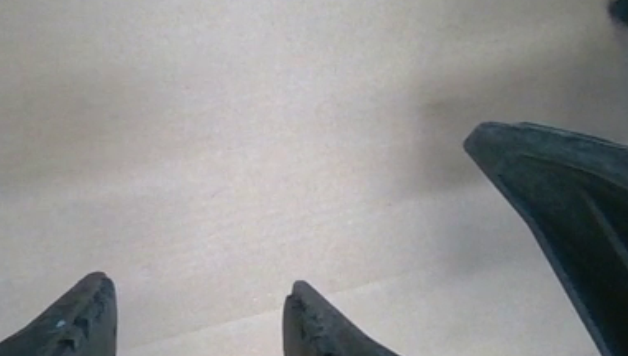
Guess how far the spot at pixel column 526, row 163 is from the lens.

Roughly 7.6 in from the viewpoint.

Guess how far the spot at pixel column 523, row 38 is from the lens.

Roughly 9.4 in from the viewpoint.

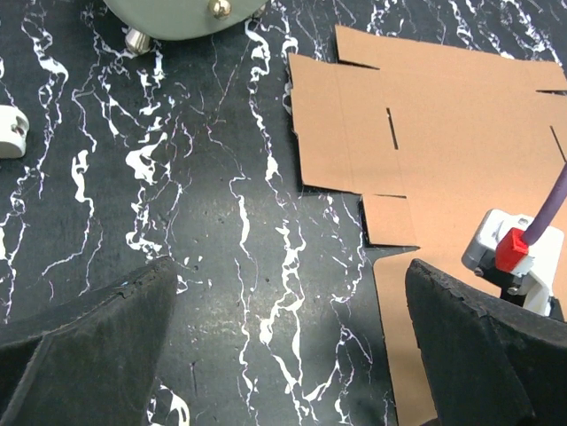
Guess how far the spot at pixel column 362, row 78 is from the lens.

Roughly 18.7 in from the viewpoint.

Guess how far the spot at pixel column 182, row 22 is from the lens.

Roughly 15.1 in from the viewpoint.

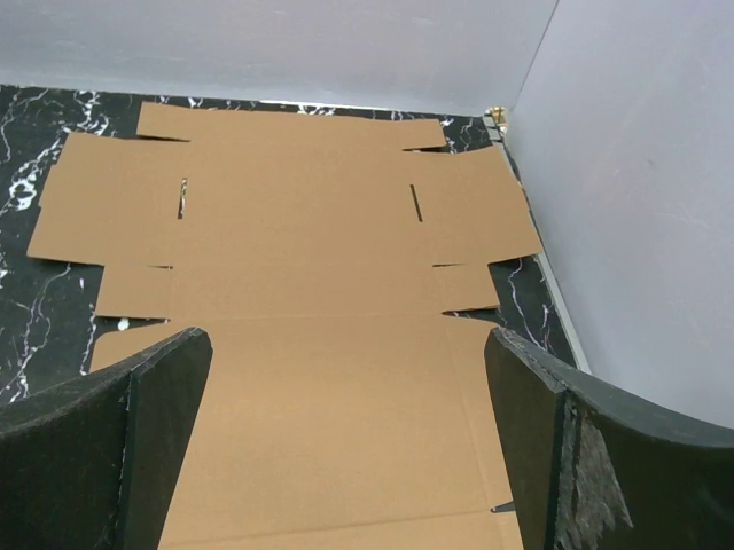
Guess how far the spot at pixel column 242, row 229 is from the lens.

Roughly 20.1 in from the viewpoint.

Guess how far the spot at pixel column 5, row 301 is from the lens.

Roughly 16.6 in from the viewpoint.

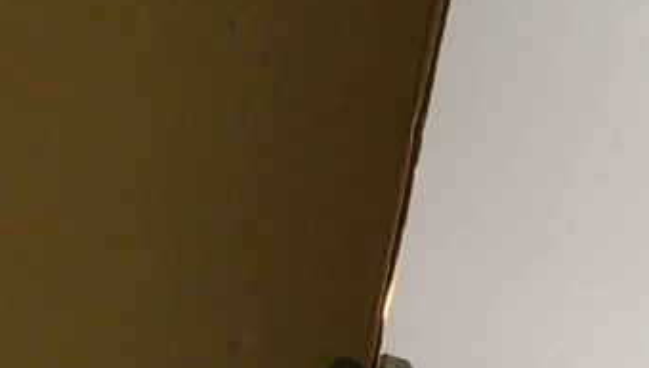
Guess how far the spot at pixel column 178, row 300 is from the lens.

Roughly 7.2 in from the viewpoint.

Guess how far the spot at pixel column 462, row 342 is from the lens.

Roughly 23.6 in from the viewpoint.

